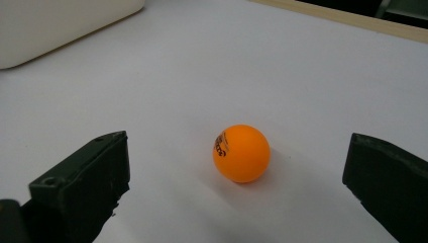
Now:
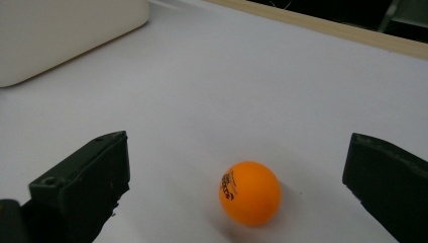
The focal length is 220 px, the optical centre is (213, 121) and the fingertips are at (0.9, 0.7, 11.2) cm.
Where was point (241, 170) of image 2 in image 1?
[233, 131]
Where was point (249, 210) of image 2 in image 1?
[240, 165]
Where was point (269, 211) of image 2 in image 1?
[259, 167]
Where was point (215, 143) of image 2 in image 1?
[210, 115]
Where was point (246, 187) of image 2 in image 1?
[238, 145]
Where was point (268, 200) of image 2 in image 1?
[258, 158]
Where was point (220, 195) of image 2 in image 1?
[214, 155]
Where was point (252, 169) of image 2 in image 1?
[244, 131]
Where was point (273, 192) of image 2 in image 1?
[263, 151]
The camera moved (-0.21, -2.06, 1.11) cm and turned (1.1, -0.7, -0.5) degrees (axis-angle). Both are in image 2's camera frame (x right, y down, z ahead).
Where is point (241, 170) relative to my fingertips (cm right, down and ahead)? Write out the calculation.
In image 1: (233, 131)
Lens distortion: small
Corrected for the turn = (233, 131) rotated by (-1.1, 0.7, 0.5) degrees = (236, 135)
Parallax in y = 135 − 170 = -35 px
Pixels from centre = 135 − 121 = 14 px
Depth = (focal length × move down − pixels from centre × move ahead) / parallax = (220 × (-2.06) − 14 × 1.11) / (-35) = (-453.2 − 15.54) / (-35) = -468.74 / (-35) = 13.4 cm
Right of the camera = (x − centre x) × depth / focal length = (241 − 213) × 13.4 / 220 = 1.7 cm
Down from the camera = (y − centre y) × depth / focal length = (170 − 121) × 13.4 / 220 = 3.0 cm
Offset = (right, down, depth) − fingertips = (1.7, 3.0, 13.4) − (0.9, 0.7, 11.2) = (0.8, 2.3, 2.2) cm
Would closing now pinch that exact spot? no
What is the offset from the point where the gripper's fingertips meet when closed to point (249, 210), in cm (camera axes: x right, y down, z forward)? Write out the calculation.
In image 1: (240, 165)
Lens distortion: small
Corrected for the turn = (240, 165) rotated by (-1.1, 0.7, 0.5) degrees = (242, 170)
Parallax in y = 170 − 210 = -40 px
Pixels from centre = 170 − 121 = 49 px
Depth = (focal length × move down − pixels from centre × move ahead) / parallax = (220 × (-2.06) − 49 × 1.11) / (-40) = (-453.2 − 54.39) / (-40) = -507.59 / (-40) = 12.7 cm
Right of the camera = (x − centre x) × depth / focal length = (249 − 213) × 12.7 / 220 = 2.1 cm
Down from the camera = (y − centre y) × depth / focal length = (210 − 121) × 12.7 / 220 = 5.1 cm
Offset = (right, down, depth) − fingertips = (2.1, 5.1, 12.7) − (0.9, 0.7, 11.2) = (1.2, 4.4, 1.5) cm
Would closing now pinch that exact spot? no
